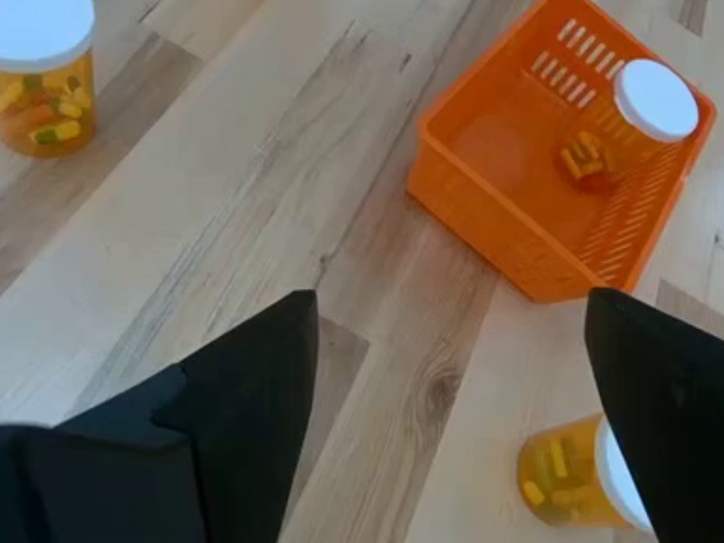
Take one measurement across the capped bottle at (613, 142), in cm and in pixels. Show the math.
Actual size ≈ 7.4 cm
Opposite edges: (574, 181), (678, 78)
Apparent size = sqrt((678 - 574)^2 + (181 - 78)^2) = 146 px
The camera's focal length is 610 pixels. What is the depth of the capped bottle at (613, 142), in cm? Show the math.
Distance = focal length * actual size / apparent size = 610 * 7.4 / 146 = 30.9 cm
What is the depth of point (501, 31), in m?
0.384
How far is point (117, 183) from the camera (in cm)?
25.5
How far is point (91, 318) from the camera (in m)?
0.228
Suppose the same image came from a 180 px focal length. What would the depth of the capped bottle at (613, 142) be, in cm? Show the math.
Distance = focal length * actual size / apparent size = 180 * 7.4 / 146 = 9.1 cm
